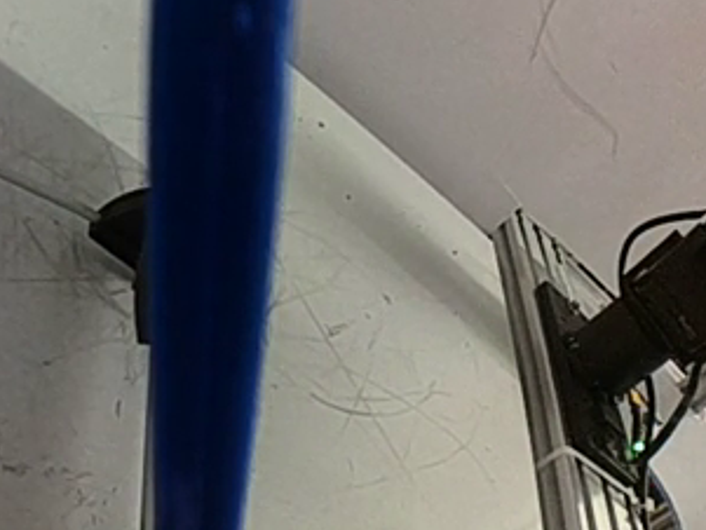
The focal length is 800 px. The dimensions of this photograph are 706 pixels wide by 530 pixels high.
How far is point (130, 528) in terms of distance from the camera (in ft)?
0.78

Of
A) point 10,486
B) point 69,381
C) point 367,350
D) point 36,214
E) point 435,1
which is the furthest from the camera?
point 435,1

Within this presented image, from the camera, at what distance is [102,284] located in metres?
0.30

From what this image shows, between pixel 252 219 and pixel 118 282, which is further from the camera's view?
pixel 118 282

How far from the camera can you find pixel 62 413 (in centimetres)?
24.6

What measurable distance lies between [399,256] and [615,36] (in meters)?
0.29

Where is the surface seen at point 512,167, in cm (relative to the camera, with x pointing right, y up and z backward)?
(14.4, 8.4, -70.6)

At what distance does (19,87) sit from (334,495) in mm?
231

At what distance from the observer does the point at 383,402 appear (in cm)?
39.5

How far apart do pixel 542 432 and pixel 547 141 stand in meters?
0.29

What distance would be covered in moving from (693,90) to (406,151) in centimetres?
26.6

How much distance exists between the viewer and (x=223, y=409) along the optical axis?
4.8 centimetres

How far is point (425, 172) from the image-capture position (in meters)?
0.71

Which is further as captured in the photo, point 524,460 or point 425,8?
point 425,8

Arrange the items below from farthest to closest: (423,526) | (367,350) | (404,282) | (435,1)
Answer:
(435,1), (404,282), (367,350), (423,526)

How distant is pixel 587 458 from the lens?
0.50 m

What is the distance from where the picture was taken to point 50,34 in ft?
1.28

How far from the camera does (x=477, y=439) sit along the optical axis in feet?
1.44

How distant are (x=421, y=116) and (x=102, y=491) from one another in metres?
0.51

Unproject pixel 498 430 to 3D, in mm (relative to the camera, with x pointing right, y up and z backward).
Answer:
(88, -99, -469)

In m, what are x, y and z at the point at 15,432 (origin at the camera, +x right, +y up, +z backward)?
(-0.101, -0.054, -0.227)

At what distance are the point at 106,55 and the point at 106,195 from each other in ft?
0.41

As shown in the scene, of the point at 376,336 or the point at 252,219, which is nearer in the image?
the point at 252,219
